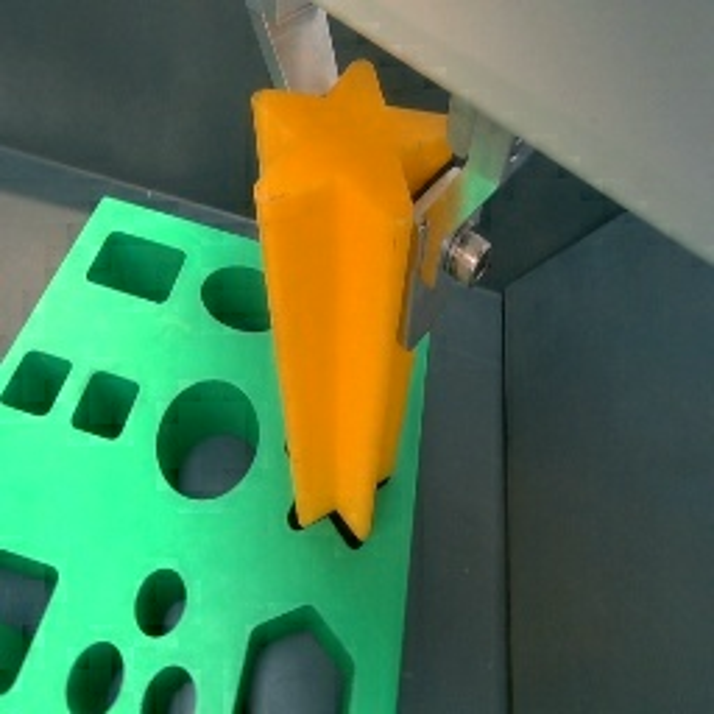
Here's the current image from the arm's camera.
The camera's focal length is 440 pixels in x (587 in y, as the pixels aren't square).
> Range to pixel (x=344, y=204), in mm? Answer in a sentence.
From the lens, pixel (x=344, y=204) is about 103 mm away.
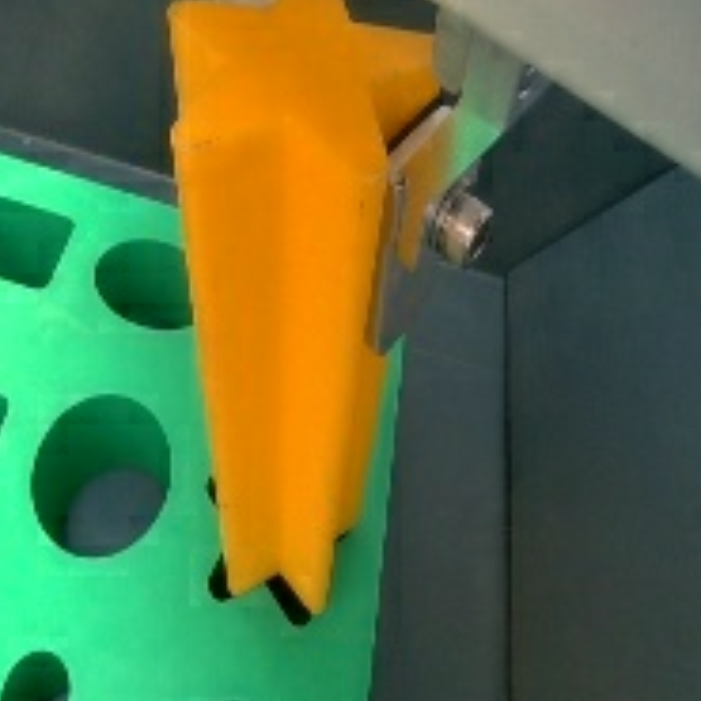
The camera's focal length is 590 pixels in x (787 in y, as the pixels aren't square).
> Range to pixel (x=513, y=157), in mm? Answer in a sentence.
From the lens, pixel (x=513, y=157) is about 333 mm away.
